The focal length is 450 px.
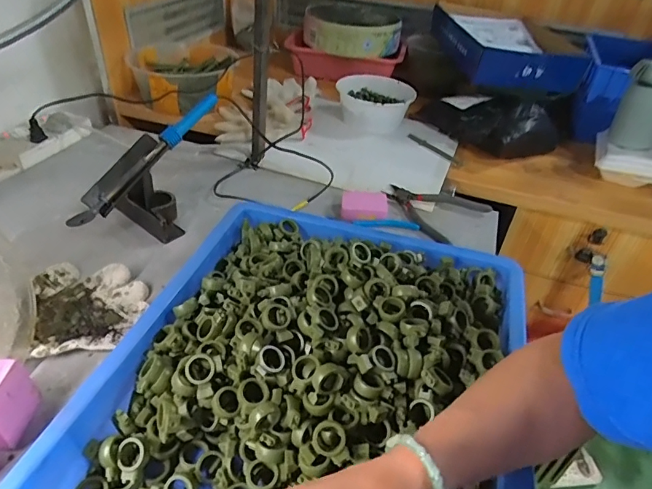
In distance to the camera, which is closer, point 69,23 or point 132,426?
point 132,426

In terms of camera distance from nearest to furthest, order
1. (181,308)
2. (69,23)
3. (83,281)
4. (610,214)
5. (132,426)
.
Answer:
(132,426), (181,308), (83,281), (610,214), (69,23)

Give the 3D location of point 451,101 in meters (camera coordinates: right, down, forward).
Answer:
(0.284, -0.325, 1.028)

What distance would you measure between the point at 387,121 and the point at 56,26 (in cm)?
76.6

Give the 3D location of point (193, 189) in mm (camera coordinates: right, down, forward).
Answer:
(-246, -102, 844)

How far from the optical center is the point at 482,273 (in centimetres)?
53.8

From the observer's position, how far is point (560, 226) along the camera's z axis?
852 millimetres

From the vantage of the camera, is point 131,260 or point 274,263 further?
point 131,260

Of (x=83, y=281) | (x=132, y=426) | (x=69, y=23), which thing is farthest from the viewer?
(x=69, y=23)

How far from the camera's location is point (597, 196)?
2.722 feet

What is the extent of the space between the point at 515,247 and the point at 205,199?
606mm

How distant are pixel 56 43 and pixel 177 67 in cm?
26.3

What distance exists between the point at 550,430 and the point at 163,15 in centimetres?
129.1

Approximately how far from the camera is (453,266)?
0.550m

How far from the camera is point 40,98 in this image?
3.042 feet

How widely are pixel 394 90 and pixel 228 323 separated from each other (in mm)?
805

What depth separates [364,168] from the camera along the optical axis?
93.2 centimetres

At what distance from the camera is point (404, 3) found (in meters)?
1.343

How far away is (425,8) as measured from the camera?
1.269 metres

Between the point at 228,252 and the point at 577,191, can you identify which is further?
the point at 577,191

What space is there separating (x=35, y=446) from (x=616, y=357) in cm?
42.3

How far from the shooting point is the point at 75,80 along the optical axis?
1.073 meters

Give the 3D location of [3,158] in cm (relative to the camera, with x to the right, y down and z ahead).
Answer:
(-57.8, -15.4, 81.4)
